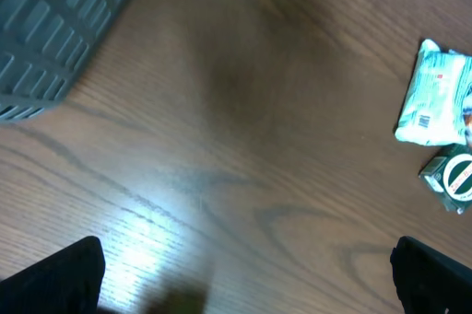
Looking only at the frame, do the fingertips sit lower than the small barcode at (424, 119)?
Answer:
Yes.
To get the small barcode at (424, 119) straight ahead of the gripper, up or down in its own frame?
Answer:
Down.
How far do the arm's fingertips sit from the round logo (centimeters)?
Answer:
36.7 centimetres.
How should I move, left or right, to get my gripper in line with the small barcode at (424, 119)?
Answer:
Right.
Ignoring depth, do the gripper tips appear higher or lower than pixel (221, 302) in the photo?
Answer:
Higher.
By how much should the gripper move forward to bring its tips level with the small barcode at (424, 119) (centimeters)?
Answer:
25.4 centimetres.
